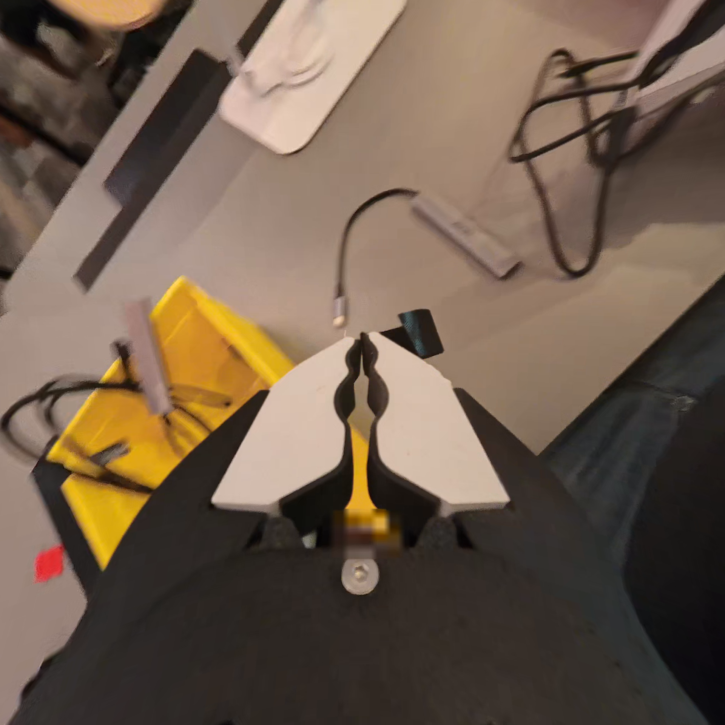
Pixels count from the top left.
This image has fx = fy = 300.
- Find out if pixel <683, 162> is farther than 7.1in from the camera
- Yes
- Tell me how far into the scene pixel <194, 283> sits, measured from the camera.
- 15.6in
- whats closer to the camera pixel <53, 23> or pixel <411, 202>
- Pixel <411, 202>
- please estimate depth for pixel <595, 497>
- 9.9in
- Tell me the distance from the viewpoint to pixel <456, 411>.
- 3.4in
